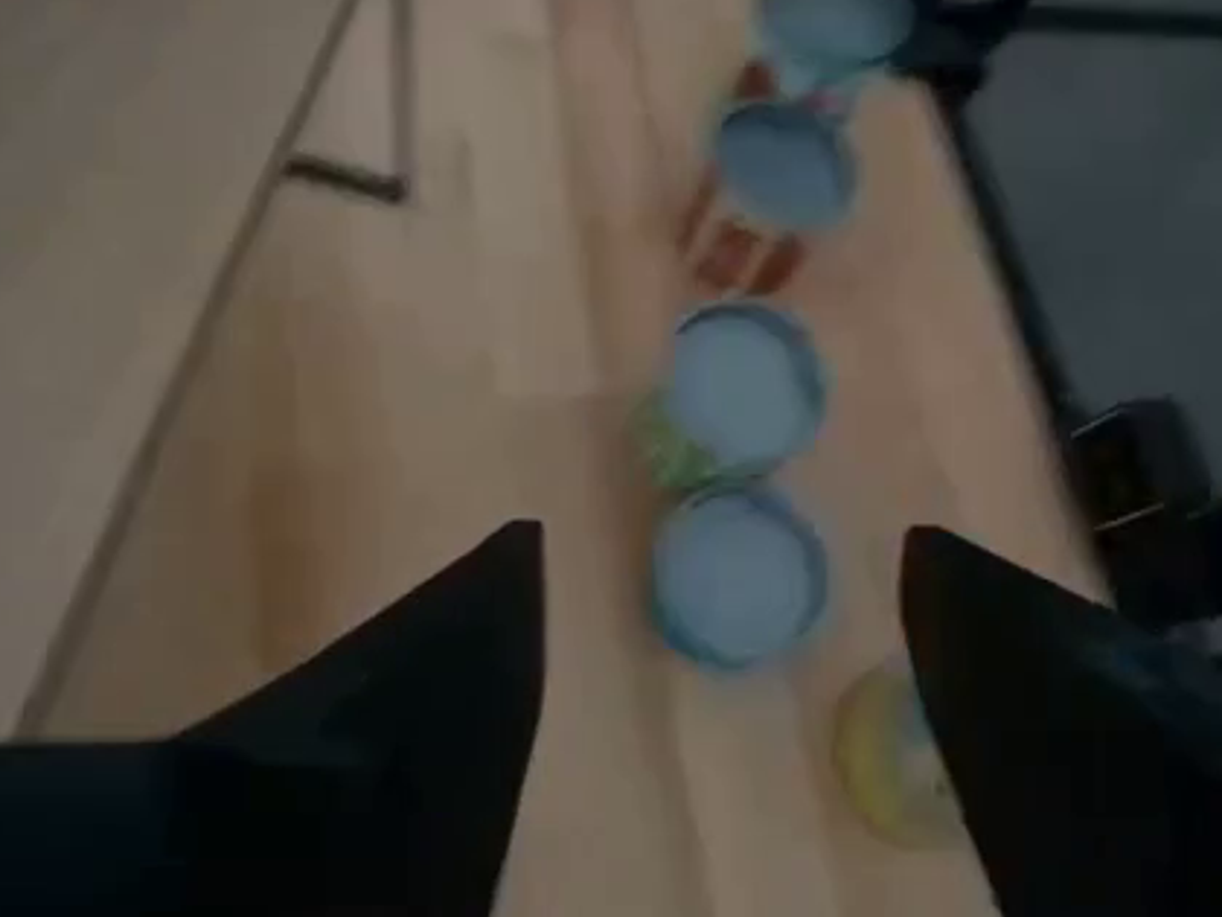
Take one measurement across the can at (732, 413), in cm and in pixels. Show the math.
Actual size ~ 6.8 cm
Edge pixels: (709, 305), (746, 479)
Apparent size = sqrt((746 - 709)**2 + (479 - 305)**2) = 178 px
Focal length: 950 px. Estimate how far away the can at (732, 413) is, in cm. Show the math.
Distance from the camera = focal length * actual size / apparent size = 950 * 6.8 / 178 = 36.3 cm
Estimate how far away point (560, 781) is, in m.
0.322
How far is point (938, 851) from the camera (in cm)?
33.9
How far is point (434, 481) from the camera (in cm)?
35.7
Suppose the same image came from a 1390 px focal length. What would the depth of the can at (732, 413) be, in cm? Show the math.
Distance from the camera = focal length * actual size / apparent size = 1390 * 6.8 / 178 = 53.1 cm
